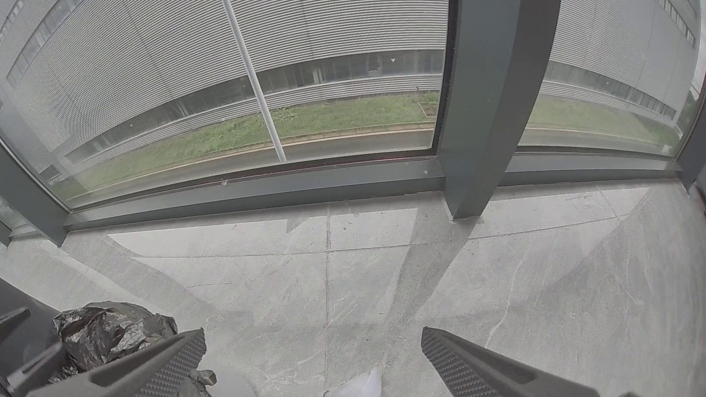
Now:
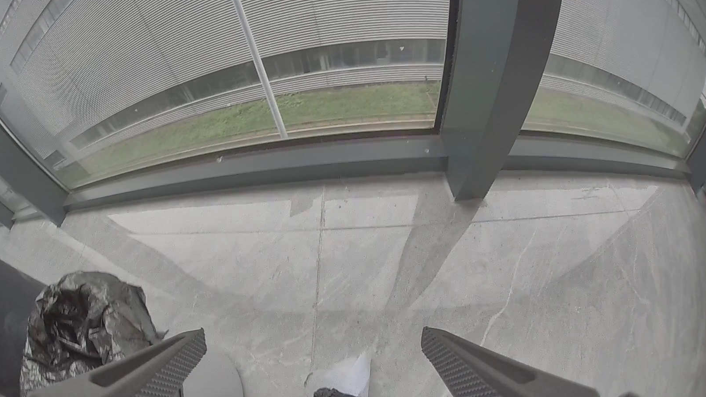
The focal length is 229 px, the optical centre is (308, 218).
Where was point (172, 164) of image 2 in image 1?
[176, 187]
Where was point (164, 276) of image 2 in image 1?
[173, 300]
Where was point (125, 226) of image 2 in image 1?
[129, 249]
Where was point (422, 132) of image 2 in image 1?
[420, 153]
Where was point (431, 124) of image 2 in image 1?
[429, 144]
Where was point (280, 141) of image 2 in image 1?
[284, 164]
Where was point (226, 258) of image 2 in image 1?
[235, 281]
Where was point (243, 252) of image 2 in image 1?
[252, 275]
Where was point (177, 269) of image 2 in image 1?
[186, 293]
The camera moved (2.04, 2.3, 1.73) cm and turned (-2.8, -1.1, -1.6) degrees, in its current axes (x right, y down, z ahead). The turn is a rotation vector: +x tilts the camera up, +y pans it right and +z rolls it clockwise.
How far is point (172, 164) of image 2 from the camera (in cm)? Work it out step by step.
In image 1: (176, 187)
Lens distortion: too large to triangulate
Depth ≈ 58.8 cm
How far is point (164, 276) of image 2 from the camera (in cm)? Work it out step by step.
In image 1: (173, 300)
Lens distortion: too large to triangulate
Depth ≈ 44.1 cm
